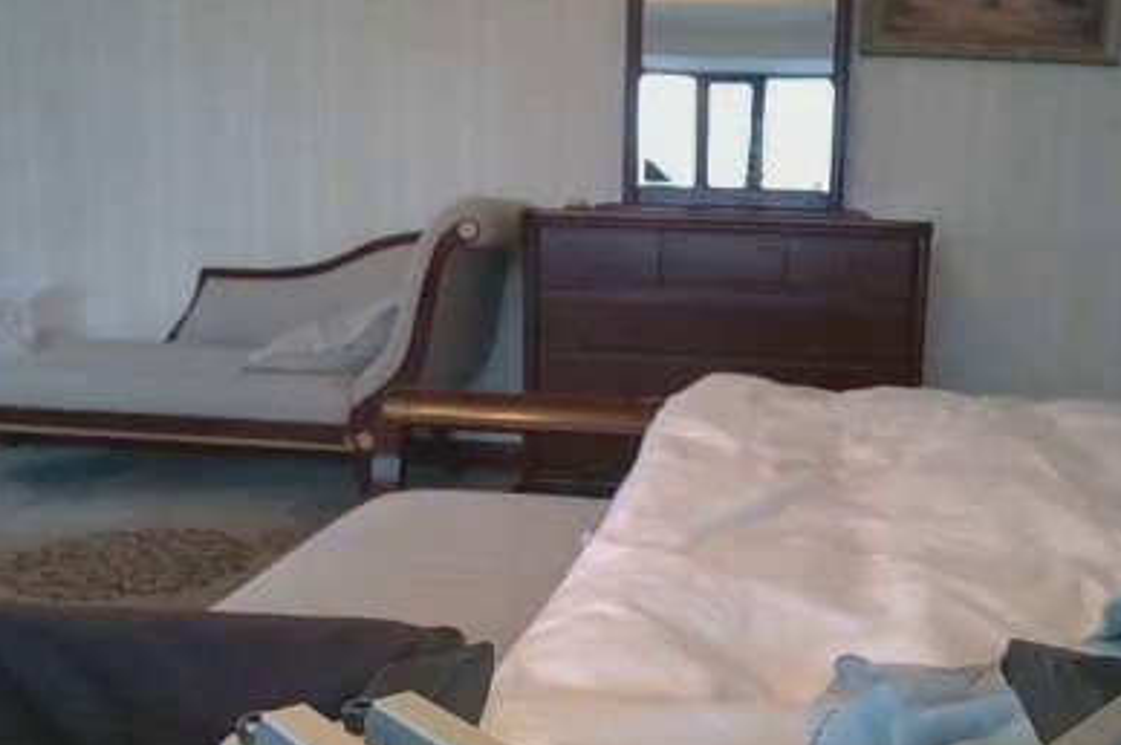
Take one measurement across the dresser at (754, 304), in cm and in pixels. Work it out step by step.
True span ≈ 113.6 cm
Edge pixels: (525, 298), (924, 310)
Span in pixels = √((924 − 525)² + (310 − 298)²) = 399 px
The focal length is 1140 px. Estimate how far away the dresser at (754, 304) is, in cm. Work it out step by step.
Depth = focal length × true span / span in pixels = 1140 × 113.6 / 399 = 324.6 cm
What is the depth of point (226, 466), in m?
3.673
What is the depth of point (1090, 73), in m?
3.546
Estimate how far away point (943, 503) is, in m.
1.085
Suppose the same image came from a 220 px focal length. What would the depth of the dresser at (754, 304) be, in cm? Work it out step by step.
Depth = focal length × true span / span in pixels = 220 × 113.6 / 399 = 62.6 cm
